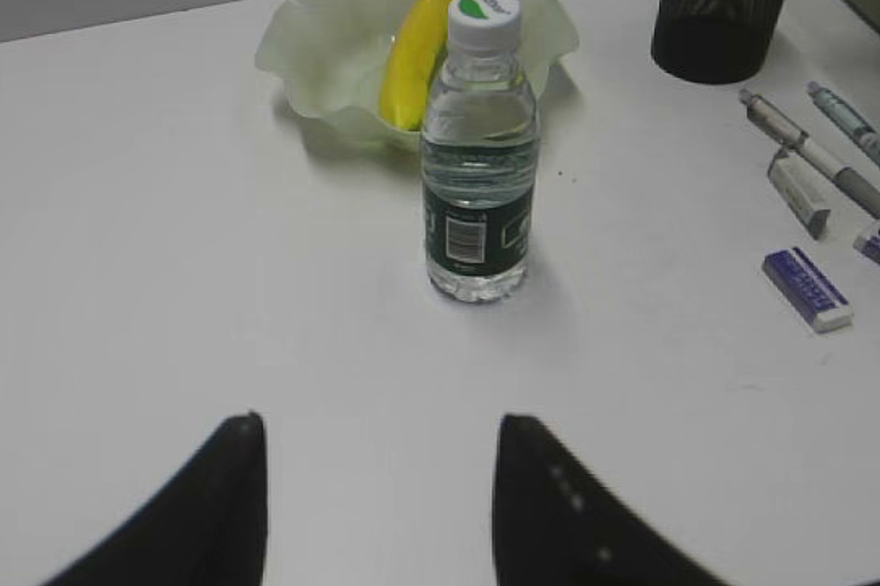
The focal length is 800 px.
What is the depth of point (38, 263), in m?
0.50
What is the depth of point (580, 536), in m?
0.08
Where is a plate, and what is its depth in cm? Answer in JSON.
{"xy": [314, 44], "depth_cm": 59.4}
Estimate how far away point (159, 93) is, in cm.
61.9
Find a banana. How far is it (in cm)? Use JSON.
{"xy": [429, 15], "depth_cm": 56.9}
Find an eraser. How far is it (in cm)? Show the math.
Position in the image: (809, 291)
Edges: (775, 252), (840, 327)
Size in the image = √((840 − 775)² + (327 − 252)²) = 99 px
Real size ≈ 5.0 cm
Distance from the camera = focal length × real size ÷ size in the image = 800 × 5.0 ÷ 99 = 40.4 cm
